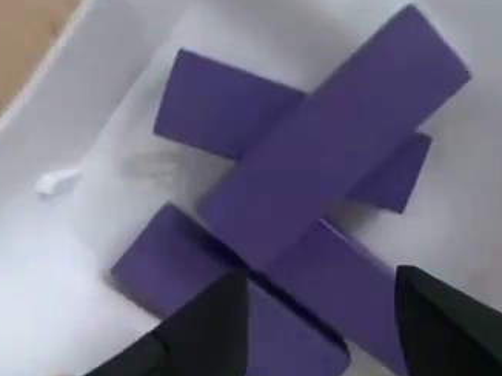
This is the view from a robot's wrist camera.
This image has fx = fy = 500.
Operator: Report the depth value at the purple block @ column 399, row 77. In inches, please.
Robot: 5.0in.
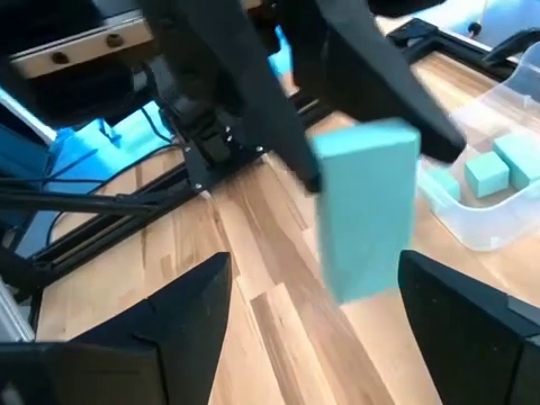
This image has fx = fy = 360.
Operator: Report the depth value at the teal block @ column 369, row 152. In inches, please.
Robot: 4.3in.
